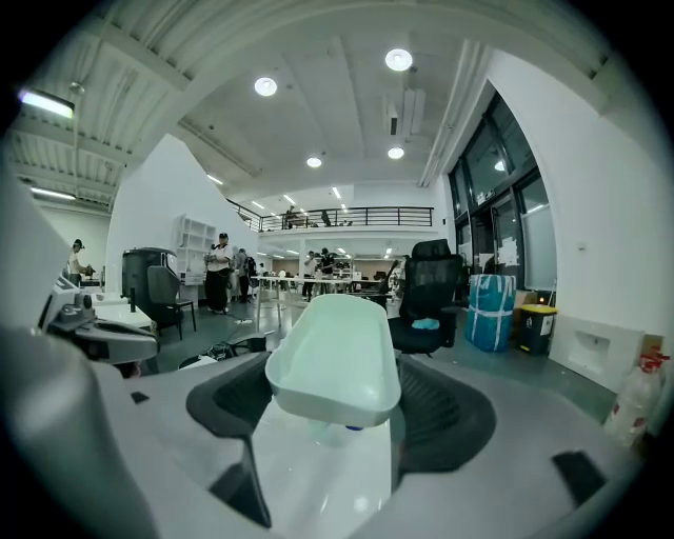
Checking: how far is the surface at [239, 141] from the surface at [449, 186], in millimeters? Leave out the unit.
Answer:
7211
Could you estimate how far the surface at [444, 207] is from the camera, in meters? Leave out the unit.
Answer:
4.259
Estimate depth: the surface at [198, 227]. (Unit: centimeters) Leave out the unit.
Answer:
261.7
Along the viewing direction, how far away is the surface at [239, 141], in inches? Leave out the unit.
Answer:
157.9
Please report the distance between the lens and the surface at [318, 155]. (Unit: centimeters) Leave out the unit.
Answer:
502.1
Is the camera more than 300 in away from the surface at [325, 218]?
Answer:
no
